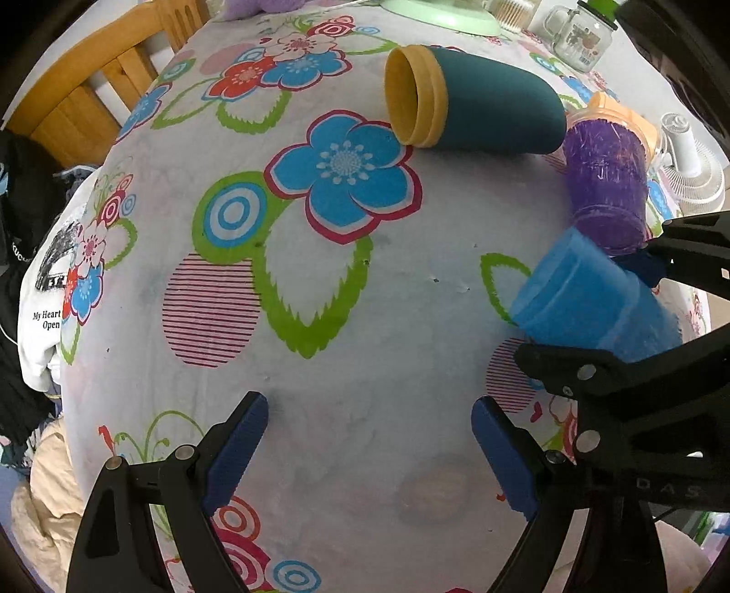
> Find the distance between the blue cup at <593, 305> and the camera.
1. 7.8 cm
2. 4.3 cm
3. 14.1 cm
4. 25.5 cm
1.
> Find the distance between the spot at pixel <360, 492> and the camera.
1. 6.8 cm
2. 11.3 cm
2.
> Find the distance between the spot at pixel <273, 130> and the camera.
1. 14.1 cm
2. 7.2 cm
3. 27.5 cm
1.
